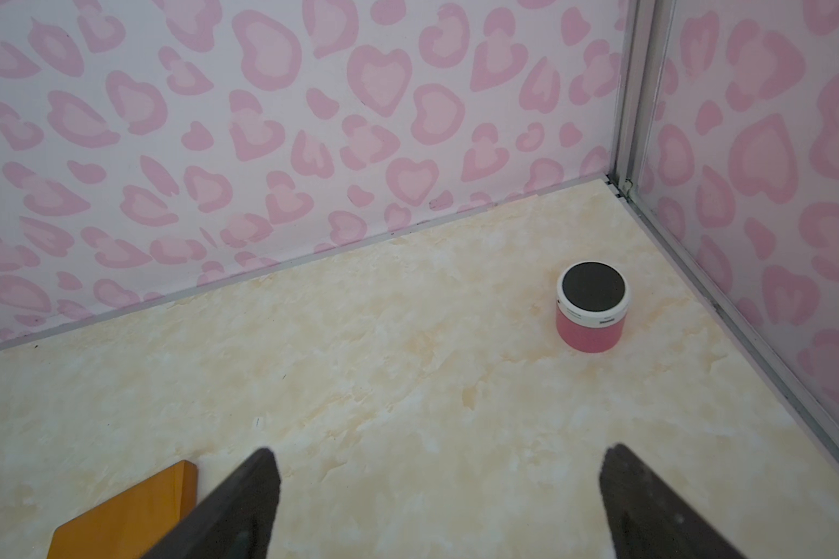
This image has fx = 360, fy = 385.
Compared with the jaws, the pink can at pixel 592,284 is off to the right.
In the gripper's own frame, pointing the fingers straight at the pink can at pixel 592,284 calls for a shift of 14.4 centimeters right and 7.7 centimeters down.
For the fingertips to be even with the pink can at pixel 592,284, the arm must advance 21.9 centimeters.
